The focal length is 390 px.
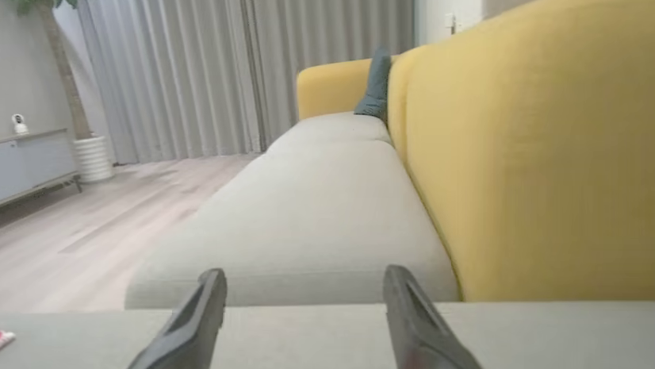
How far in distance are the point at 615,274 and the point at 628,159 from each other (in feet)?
0.474

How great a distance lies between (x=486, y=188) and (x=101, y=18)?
419.9cm

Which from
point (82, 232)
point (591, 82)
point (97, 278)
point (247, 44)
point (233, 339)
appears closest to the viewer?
point (233, 339)

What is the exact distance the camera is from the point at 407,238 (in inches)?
26.07

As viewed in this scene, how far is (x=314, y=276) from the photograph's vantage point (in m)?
0.586

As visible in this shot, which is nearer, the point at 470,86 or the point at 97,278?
the point at 470,86

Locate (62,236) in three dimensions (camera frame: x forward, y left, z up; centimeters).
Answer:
(193.2, 139.3, -26.1)

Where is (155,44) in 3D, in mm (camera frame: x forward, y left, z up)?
(3721, 1585, 1278)

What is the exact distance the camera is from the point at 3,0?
2801 millimetres

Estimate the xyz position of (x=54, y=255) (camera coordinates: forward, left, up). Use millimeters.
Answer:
(1668, 1252, -317)

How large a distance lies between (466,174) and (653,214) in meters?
0.221

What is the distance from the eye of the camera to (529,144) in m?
0.470

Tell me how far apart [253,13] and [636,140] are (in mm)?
3632

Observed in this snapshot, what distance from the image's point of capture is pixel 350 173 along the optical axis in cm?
105.6

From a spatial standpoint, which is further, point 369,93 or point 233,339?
point 369,93

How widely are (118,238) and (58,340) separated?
5.275ft

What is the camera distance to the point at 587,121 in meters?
0.448

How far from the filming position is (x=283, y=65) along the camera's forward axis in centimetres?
372.3

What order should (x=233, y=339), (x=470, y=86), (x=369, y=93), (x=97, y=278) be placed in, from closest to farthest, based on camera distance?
1. (x=233, y=339)
2. (x=470, y=86)
3. (x=97, y=278)
4. (x=369, y=93)

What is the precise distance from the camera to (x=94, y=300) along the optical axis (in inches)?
48.89

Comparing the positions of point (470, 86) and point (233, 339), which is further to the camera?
point (470, 86)

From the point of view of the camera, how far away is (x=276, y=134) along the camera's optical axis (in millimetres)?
3856

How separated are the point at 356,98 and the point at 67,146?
2.155 m
